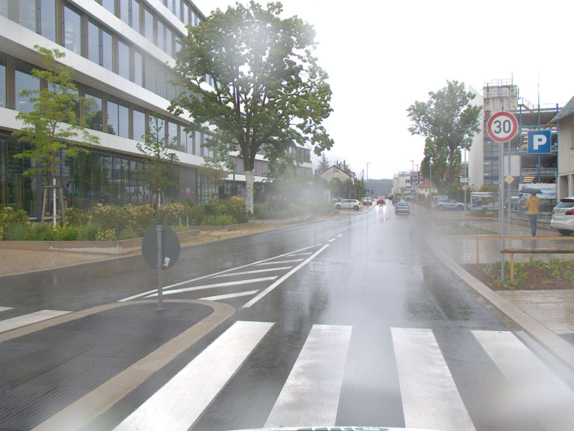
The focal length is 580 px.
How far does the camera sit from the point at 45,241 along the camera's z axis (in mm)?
16475

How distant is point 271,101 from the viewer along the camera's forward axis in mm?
36705

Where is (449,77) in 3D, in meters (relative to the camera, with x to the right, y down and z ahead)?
(3.27, -2.64, 11.51)

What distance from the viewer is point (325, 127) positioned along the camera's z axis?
40539mm

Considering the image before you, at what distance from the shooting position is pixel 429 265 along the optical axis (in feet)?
38.6

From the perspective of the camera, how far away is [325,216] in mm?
47982

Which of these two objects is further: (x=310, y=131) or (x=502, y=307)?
(x=310, y=131)

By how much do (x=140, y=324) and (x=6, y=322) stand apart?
159cm

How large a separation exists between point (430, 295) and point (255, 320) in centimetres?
541

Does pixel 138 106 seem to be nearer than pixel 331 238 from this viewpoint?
No

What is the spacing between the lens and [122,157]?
2031 inches

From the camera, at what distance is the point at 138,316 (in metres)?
7.36

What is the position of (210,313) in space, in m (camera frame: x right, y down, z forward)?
(-1.00, 1.22, 7.64)

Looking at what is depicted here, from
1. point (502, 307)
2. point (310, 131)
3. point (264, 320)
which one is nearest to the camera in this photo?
point (264, 320)

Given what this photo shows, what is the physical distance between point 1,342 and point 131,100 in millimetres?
47880

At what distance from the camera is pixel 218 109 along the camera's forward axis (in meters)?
37.1

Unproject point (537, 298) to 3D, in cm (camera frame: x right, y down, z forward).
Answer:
(395, 125, 897)

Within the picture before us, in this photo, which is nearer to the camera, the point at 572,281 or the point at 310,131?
the point at 572,281

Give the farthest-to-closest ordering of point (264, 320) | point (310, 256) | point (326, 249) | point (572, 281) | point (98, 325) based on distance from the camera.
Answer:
point (326, 249)
point (310, 256)
point (572, 281)
point (264, 320)
point (98, 325)

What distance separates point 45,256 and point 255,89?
25.3 m

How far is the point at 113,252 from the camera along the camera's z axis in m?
16.0

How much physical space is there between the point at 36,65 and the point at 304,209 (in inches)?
1225

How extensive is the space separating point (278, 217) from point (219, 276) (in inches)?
963
